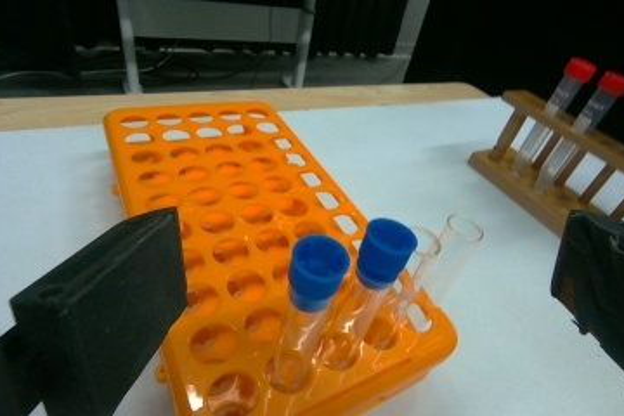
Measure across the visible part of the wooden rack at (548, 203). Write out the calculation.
Physical span ≈ 9.2 cm
Edges: (558, 232), (611, 137)
Span in the image = √((611 − 558)² + (232 − 137)²) = 109 px
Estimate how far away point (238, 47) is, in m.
2.10
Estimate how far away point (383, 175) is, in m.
0.36
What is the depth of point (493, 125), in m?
0.52
